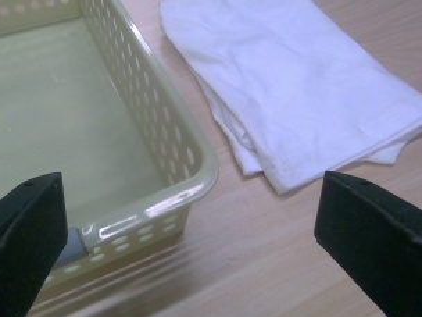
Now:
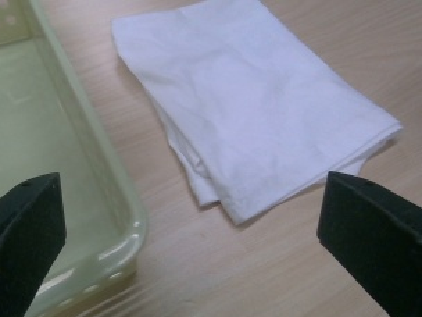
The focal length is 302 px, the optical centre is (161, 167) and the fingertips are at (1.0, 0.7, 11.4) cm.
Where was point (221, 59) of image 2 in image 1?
[264, 44]
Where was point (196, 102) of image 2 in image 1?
[241, 80]
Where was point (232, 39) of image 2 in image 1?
[275, 26]
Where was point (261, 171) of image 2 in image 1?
[304, 146]
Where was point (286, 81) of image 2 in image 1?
[327, 66]
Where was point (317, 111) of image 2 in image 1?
[358, 95]
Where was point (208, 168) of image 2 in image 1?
[254, 140]
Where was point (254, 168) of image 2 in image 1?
[297, 143]
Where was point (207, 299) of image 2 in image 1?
[251, 258]
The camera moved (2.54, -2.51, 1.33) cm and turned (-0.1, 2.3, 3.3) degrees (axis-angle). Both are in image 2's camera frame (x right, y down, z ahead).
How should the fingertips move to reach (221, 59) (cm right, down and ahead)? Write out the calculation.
Match in image 1: (264, 44)
Lens distortion: small
Corrected for the turn = (264, 44) rotated by (0.1, -2.3, -3.3) degrees = (244, 40)
Shift in x = 244 - 221 = 23 px
Pixels from centre = 244 - 161 = 83 px
Depth = (focal length · move right - pixels from centre · move ahead) / shift = (302 · 2.54 - 83 · 1.33) / 23 = (767.08 - 110.39) / 23 = 656.69 / 23 = 28.6 cm
Right of the camera = (x - centre x) · depth / focal length = (221 - 161) · 28.6 / 302 = 5.7 cm
Down from the camera = (y - centre y) · depth / focal length = (59 - 167) · 28.6 / 302 = -10.2 cm
Offset = (right, down, depth) - fingertips = (5.7, -10.2, 28.6) - (1.0, 0.7, 11.4) = (4.7, -10.9, 17.2) cm
Is that point where the fingertips would close? no
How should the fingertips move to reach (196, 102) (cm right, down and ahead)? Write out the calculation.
Match in image 1: (241, 80)
Lens distortion: small
Corrected for the turn = (241, 80) rotated by (0.1, -2.3, -3.3) degrees = (223, 76)
Shift in x = 223 - 196 = 27 px
Pixels from centre = 223 - 161 = 62 px
Depth = (focal length · move right - pixels from centre · move ahead) / shift = (302 · 2.54 - 62 · 1.33) / 27 = (767.08 - 82.46) / 27 = 684.62 / 27 = 25.4 cm
Right of the camera = (x - centre x) · depth / focal length = (196 - 161) · 25.4 / 302 = 2.9 cm
Down from the camera = (y - centre y) · depth / focal length = (102 - 167) · 25.4 / 302 = -5.5 cm
Offset = (right, down, depth) - fingertips = (2.9, -5.5, 25.4) - (1.0, 0.7, 11.4) = (1.9, -6.2, 14.0) cm
Is that point where the fingertips would close? no
